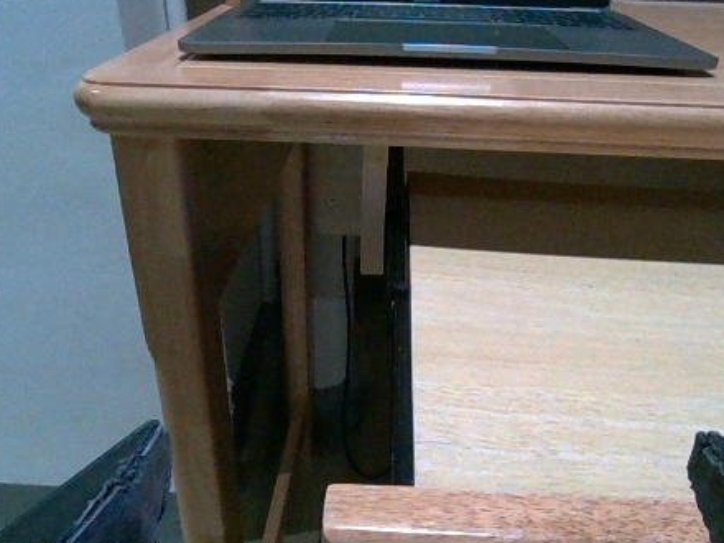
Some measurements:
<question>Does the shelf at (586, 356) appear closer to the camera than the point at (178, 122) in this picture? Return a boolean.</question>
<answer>True</answer>
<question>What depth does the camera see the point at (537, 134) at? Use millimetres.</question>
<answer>Around 317 mm.</answer>
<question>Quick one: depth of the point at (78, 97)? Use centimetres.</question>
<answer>It's 32.5 cm away.</answer>
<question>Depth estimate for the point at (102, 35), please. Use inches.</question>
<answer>It's roughly 23.8 in from the lens.</answer>
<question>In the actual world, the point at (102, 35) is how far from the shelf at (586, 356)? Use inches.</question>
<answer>~20.7 in</answer>
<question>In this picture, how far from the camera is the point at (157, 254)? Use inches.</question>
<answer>It's 14.9 in away.</answer>
